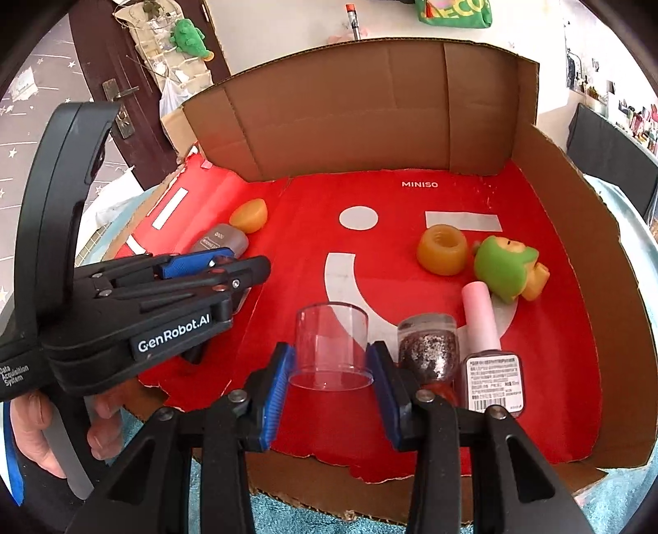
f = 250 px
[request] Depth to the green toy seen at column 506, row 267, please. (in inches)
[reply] 4.4 in
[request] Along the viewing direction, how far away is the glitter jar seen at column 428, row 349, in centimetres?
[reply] 10.2 cm
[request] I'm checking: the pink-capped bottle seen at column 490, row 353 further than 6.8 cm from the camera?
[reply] Yep
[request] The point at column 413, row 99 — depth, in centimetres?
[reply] 16.8 cm
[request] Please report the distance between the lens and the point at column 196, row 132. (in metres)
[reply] 0.233 m
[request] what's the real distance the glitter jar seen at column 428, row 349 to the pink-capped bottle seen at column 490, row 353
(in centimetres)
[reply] 3.3 cm
